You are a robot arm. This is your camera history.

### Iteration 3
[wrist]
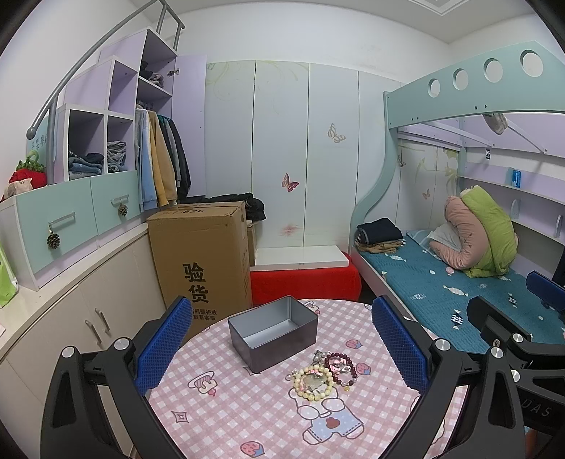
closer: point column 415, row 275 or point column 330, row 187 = point column 415, row 275
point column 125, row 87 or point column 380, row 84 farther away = point column 380, row 84
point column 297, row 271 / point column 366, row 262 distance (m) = 0.48
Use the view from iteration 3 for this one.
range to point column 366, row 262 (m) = 1.46

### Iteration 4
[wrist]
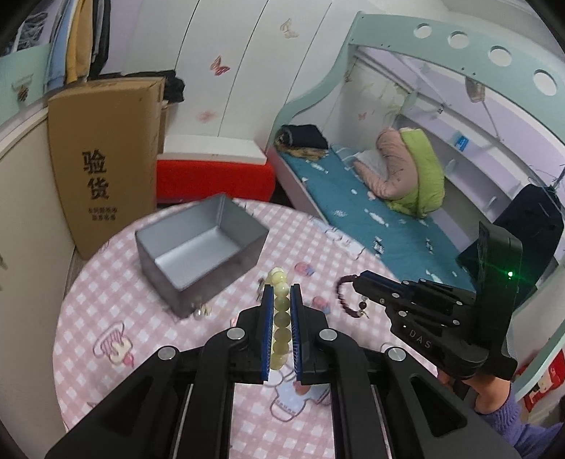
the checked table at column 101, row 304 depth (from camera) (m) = 0.19
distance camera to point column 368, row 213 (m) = 1.22
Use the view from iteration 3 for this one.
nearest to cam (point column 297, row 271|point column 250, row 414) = point column 250, row 414
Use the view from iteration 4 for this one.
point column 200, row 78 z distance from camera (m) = 1.10
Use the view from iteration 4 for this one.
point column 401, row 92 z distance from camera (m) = 1.59
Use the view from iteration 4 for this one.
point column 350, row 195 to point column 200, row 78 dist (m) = 1.20
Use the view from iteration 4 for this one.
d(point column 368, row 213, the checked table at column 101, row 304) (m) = 1.26
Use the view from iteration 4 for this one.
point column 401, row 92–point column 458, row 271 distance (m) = 1.62
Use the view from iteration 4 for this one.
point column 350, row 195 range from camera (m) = 1.31
